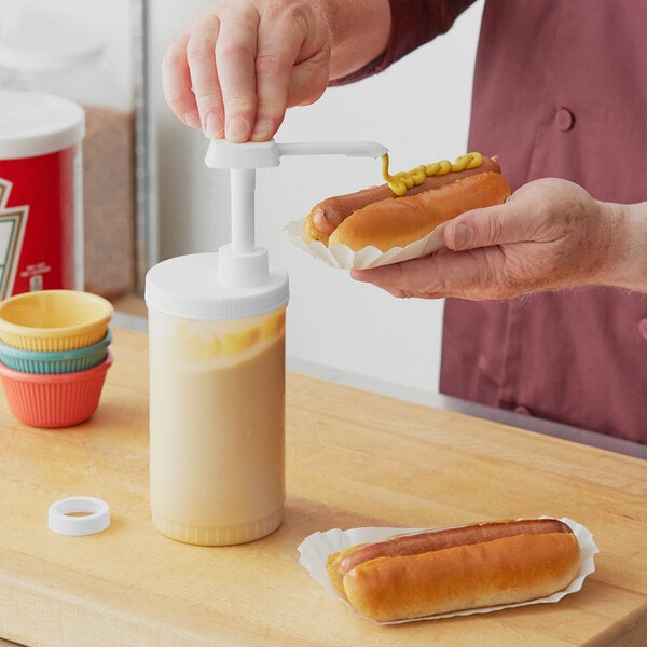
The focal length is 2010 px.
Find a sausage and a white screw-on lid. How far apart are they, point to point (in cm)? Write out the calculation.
Sausage: at (456, 568), depth ≈ 121.6 cm
White screw-on lid: at (210, 288), depth ≈ 126.9 cm
Offset across the image ≈ 22.8 cm
Depth offset = 126.9 − 121.6 = 5.3 cm
Distance = √(offset across the image² + depth offset²) = √(22.8² + 5.3²) = 23.4 cm
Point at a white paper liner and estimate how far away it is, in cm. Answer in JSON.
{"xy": [356, 536], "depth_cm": 130.3}
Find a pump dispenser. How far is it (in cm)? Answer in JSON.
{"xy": [223, 370], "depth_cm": 127.2}
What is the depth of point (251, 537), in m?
1.320
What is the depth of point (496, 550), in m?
1.227
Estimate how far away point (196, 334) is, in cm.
126.3
